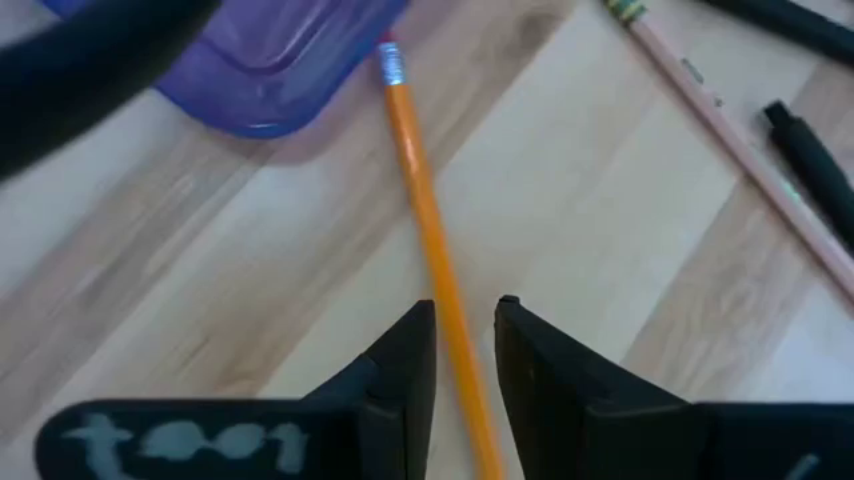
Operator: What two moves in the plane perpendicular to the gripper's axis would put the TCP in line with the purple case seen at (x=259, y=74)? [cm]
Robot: 6.1 cm left, then 5.9 cm up.
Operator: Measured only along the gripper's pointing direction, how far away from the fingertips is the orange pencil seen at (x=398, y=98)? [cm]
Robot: About 5.2 cm.
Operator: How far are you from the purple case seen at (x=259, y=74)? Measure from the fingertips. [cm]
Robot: About 9.5 cm.
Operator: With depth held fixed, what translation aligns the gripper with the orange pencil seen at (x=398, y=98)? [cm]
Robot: 2.1 cm left, then 5.2 cm up.
